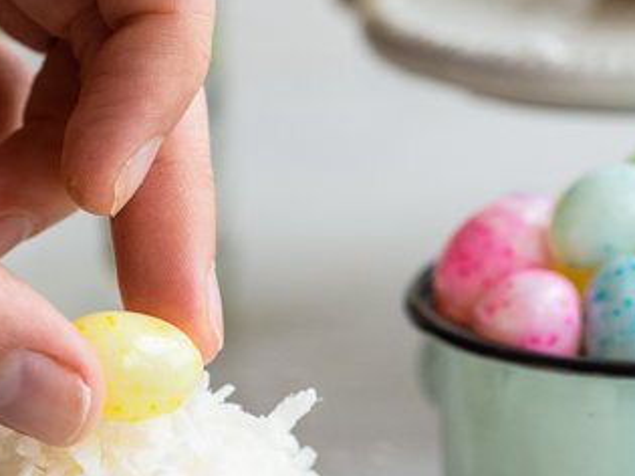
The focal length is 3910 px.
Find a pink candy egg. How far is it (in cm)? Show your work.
Position in the image: (490, 251)
Opposite edges: (436, 305), (547, 198)
Apparent size = √((547 - 436)² + (305 - 198)²) = 154 px
Physical size ≈ 2.3 cm
Depth = focal length · physical size / apparent size = 3910 · 2.3 / 154 = 58.4 cm
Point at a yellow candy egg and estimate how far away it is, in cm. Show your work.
Position in the image: (142, 364)
Opposite edges: (91, 311), (180, 406)
Apparent size = √((180 - 91)² + (406 - 311)²) = 130 px
Physical size ≈ 1.8 cm
Depth = focal length · physical size / apparent size = 3910 · 1.8 / 130 = 54.1 cm
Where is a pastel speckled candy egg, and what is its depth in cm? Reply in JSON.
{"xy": [615, 214], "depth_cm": 58.0}
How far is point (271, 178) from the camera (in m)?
0.90
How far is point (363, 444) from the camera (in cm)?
69.2
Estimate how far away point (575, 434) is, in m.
0.57
